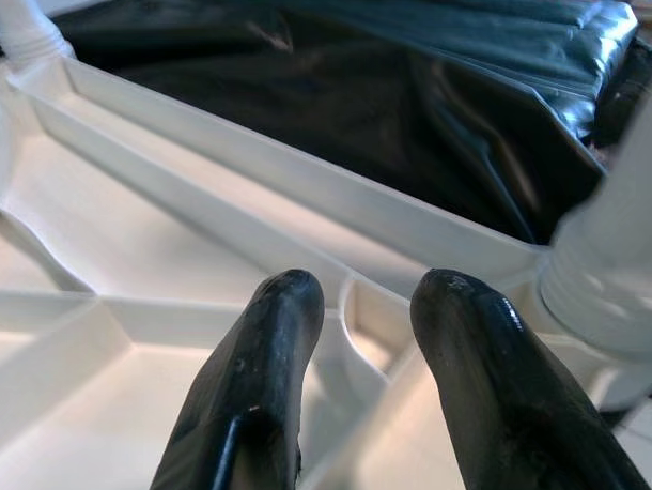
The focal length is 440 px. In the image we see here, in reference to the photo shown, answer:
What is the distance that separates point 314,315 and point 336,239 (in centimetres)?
10.6

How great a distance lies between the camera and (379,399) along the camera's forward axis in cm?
12.8

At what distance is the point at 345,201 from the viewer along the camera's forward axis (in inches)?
7.90

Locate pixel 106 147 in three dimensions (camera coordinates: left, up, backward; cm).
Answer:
(12.8, 5.7, -24.6)

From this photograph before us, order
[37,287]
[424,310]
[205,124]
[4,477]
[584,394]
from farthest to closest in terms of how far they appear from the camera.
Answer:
[205,124]
[37,287]
[4,477]
[424,310]
[584,394]

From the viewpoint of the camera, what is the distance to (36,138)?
0.973ft

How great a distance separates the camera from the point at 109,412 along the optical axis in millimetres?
144

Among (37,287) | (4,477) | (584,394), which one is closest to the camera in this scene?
(584,394)

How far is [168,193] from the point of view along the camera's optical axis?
0.219 m

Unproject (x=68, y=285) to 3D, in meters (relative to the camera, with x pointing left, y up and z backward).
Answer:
(0.110, -0.017, -0.180)

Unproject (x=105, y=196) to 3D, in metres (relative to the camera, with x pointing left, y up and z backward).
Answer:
(0.124, 0.027, -0.238)

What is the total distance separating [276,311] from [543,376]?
44 millimetres

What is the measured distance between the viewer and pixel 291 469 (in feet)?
0.214

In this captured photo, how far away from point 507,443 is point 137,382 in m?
0.133

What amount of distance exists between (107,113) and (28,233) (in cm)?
13.2

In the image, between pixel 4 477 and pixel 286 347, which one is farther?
pixel 4 477

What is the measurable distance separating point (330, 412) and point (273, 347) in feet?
0.258

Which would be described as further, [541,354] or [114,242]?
[114,242]

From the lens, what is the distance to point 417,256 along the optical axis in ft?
0.605

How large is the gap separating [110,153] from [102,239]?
0.062 meters

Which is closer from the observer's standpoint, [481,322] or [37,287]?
[481,322]

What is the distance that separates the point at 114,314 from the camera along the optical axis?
0.157m

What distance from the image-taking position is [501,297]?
0.251ft
